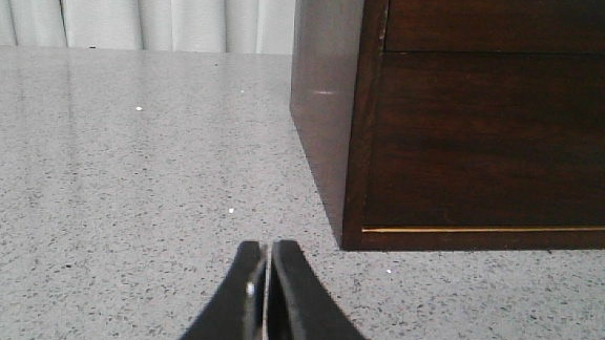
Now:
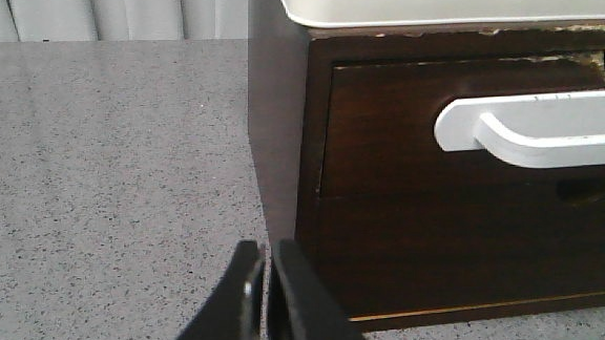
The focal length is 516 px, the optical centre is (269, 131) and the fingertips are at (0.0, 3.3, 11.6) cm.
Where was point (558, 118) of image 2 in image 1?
out of view
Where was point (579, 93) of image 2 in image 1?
out of view
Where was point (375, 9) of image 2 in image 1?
out of view
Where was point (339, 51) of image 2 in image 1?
out of view
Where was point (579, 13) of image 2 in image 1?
out of view
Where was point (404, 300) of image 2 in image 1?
[476, 210]
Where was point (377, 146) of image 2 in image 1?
out of view
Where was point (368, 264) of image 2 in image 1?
[434, 151]
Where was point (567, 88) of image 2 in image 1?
out of view
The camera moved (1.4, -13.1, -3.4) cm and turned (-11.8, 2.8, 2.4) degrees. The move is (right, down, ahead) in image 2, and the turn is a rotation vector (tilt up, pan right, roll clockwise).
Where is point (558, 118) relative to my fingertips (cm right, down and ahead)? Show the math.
Match in image 1: out of view, so can't triangulate
Depth by eye: about 26.0 cm
Right of the camera: about 14.4 cm
Down from the camera: about -0.7 cm
From the fingertips = (right, down, depth) - fingertips = (14.4, -0.7, 26.0) - (0.0, 3.3, 11.6) = (14.4, -4.0, 14.4) cm
Between the fingers? no
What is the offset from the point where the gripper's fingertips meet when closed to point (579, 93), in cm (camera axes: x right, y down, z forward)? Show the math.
Match in image 1: out of view, so can't triangulate
Depth by eye: about 26.1 cm
Right of the camera: about 15.4 cm
Down from the camera: about -1.9 cm
From the fingertips = (right, down, depth) - fingertips = (15.4, -1.9, 26.1) - (0.0, 3.3, 11.6) = (15.4, -5.2, 14.5) cm
Between the fingers? no
